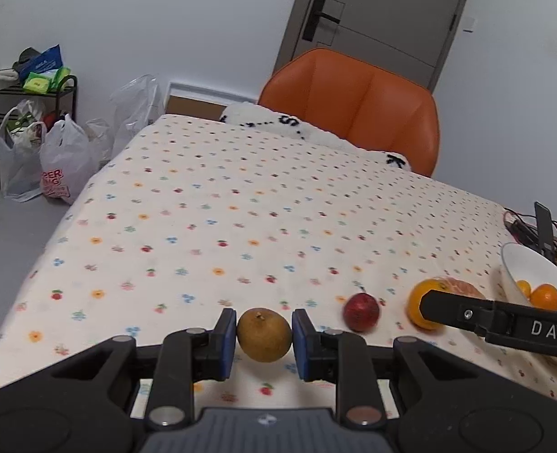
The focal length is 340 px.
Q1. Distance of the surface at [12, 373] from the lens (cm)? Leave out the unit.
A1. 11.4

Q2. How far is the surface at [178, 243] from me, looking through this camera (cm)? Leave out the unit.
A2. 23.6

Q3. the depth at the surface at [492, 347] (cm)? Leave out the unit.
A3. 23.7

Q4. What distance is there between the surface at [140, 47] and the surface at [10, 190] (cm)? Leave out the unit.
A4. 94.2

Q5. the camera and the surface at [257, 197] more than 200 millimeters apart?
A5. Yes.

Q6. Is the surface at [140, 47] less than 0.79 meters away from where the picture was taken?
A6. No.

